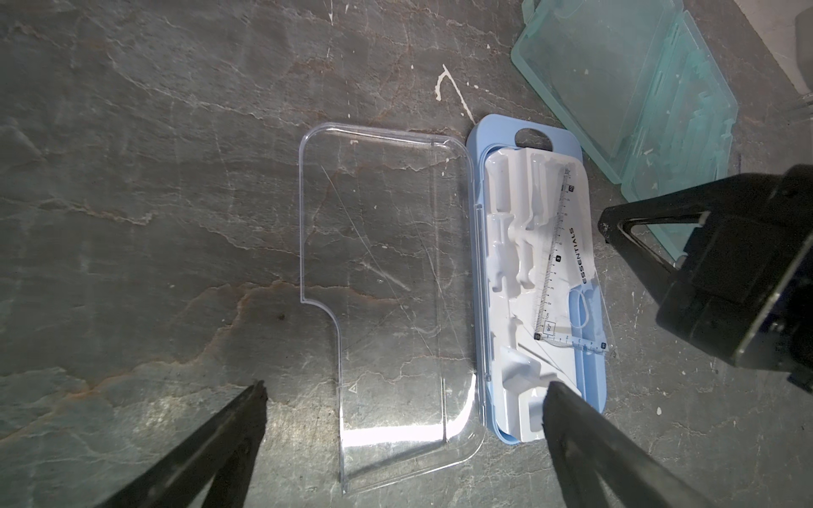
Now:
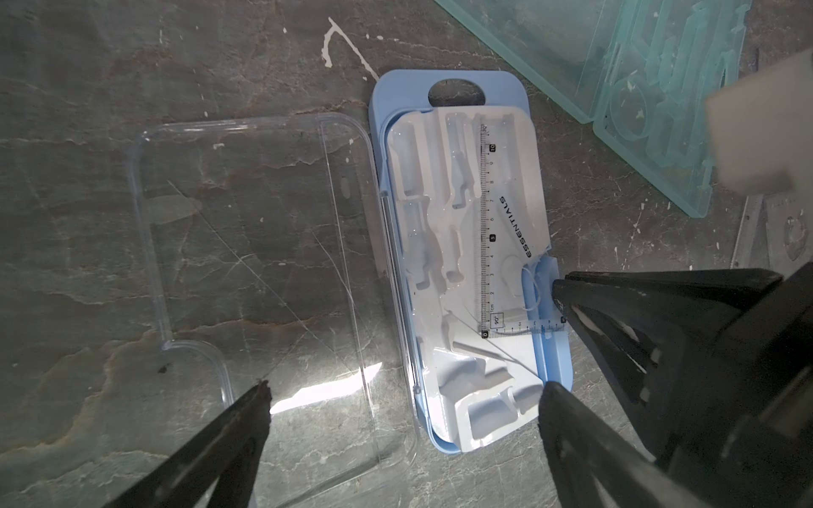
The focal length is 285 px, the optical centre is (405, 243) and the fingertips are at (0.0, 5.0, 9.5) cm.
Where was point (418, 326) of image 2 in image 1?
[492, 322]
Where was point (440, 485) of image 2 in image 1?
[481, 481]
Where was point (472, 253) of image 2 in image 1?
[538, 269]
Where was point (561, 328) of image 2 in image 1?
[601, 353]
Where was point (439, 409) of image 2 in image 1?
[501, 401]
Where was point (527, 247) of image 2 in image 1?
[579, 273]
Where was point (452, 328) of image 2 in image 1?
[518, 330]
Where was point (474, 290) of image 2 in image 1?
[534, 300]
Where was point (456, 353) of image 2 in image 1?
[518, 353]
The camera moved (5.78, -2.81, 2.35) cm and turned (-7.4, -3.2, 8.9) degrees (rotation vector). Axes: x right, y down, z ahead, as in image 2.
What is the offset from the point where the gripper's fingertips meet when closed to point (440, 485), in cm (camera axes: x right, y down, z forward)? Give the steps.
In image 1: (481, 481)
Lens distortion: small
Corrected for the turn = (481, 481) rotated by (7.4, 3.2, -8.9) degrees = (522, 414)
Parallax in x = 522 - 440 = 82 px
Pixels from centre = 522 - 405 = 117 px
Depth = (focal length · move right - pixels from centre · move ahead) / parallax = (285 · 5.78 - 117 · 2.35) / 82 = (1647.3 - 274.95) / 82 = 1372.35 / 82 = 16.7 cm
Right of the camera ≈ 2.1 cm
Down from the camera ≈ 13.3 cm
From the fingertips = (right, down, depth) - fingertips = (2.1, 13.3, 16.7) - (0.0, 5.0, 9.5) = (2.1, 8.3, 7.2) cm
If I closed now, would that point be between the fingertips? no
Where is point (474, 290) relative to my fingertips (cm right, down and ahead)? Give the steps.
In image 1: (534, 300)
Lens distortion: small
Corrected for the turn = (534, 300) rotated by (7.4, 3.2, -8.9) degrees = (556, 242)
Parallax in x = 556 - 474 = 82 px
Pixels from centre = 556 - 405 = 151 px
Depth = (focal length · move right - pixels from centre · move ahead) / parallax = (285 · 5.78 - 151 · 2.35) / 82 = (1647.3 - 354.85) / 82 = 1292.45 / 82 = 15.8 cm
Right of the camera = (x - centre x) · depth / focal length = (474 - 405) · 15.8 / 285 = 3.8 cm
Down from the camera = (y - centre y) · depth / focal length = (290 - 243) · 15.8 / 285 = 2.6 cm
From the fingertips = (right, down, depth) - fingertips = (3.8, 2.6, 15.8) - (0.0, 5.0, 9.5) = (3.8, -2.4, 6.3) cm
If I closed now, would that point be between the fingertips? no
